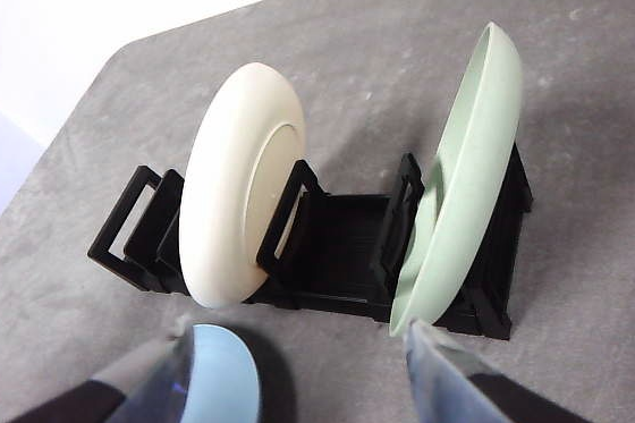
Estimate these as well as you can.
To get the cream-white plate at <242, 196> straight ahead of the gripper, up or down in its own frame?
To aim directly at the cream-white plate at <242, 196>, the end effector must shift, in its own frame, down.
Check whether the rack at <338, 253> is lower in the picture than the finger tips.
Nope.
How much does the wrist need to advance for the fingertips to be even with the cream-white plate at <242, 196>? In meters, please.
0.220 m.
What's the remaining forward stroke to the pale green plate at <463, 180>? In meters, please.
0.115 m forward.
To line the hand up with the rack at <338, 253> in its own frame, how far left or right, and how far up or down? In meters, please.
The in-plane displacement from the gripper axis to the rack at <338, 253> amounts to 0.034 m right and 0.111 m down.
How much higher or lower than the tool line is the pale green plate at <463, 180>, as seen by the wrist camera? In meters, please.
The pale green plate at <463, 180> is 0.010 m up.
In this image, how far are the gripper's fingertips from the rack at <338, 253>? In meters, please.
Around 0.330 m, I'd say.
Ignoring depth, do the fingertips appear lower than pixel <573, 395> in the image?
Nope.
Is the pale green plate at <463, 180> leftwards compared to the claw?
Nope.
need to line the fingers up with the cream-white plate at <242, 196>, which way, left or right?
left
